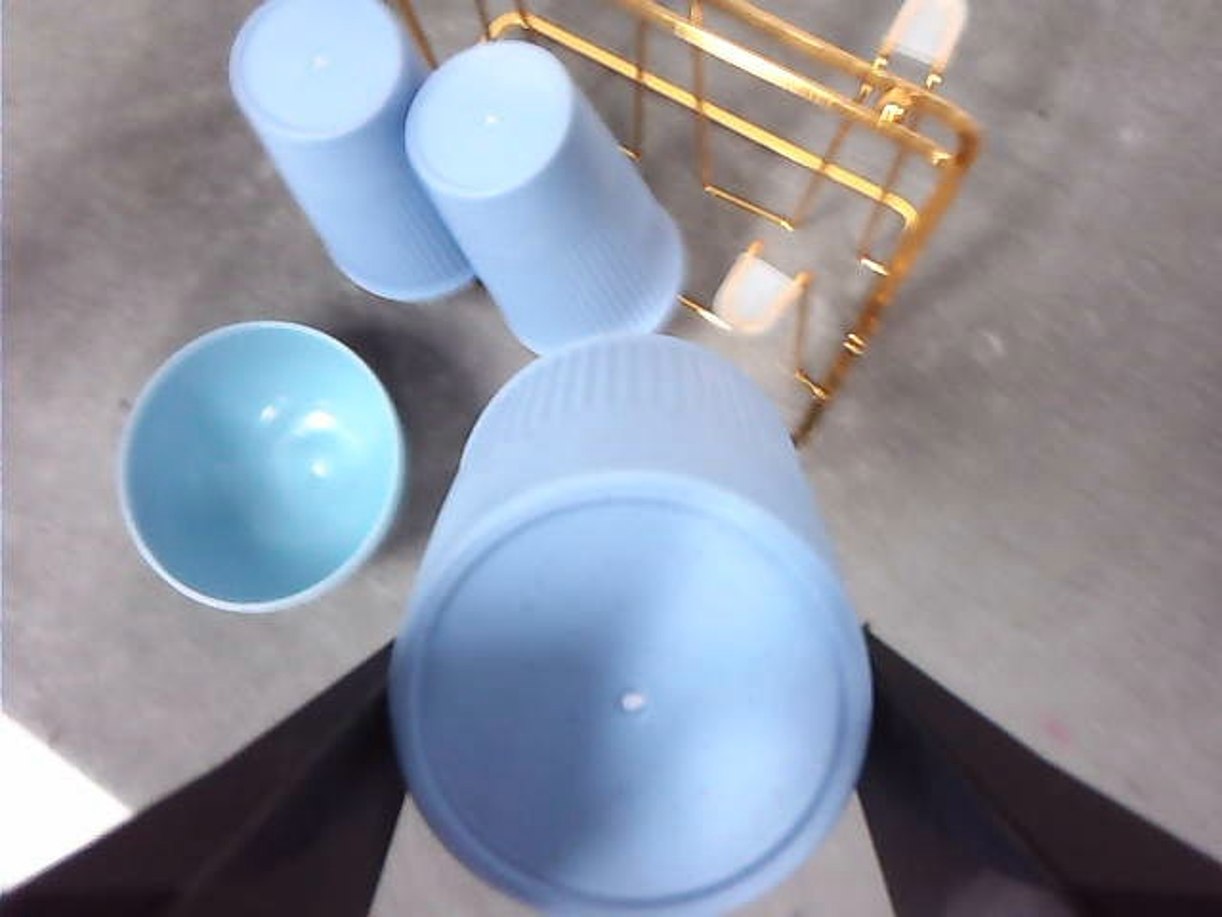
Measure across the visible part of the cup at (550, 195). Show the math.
True size ≈ 6.5 cm
Edges: (462, 249), (620, 153)
Apparent size = √((620 - 462)² + (249 - 153)²) = 185 px
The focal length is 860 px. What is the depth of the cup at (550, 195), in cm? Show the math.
Depth = focal length · true size / apparent size = 860 · 6.5 / 185 = 30.2 cm
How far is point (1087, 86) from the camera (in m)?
0.398
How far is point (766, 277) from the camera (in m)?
0.402
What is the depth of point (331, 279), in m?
0.428
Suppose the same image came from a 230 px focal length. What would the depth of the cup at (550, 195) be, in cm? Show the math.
Depth = focal length · true size / apparent size = 230 · 6.5 / 185 = 8.1 cm
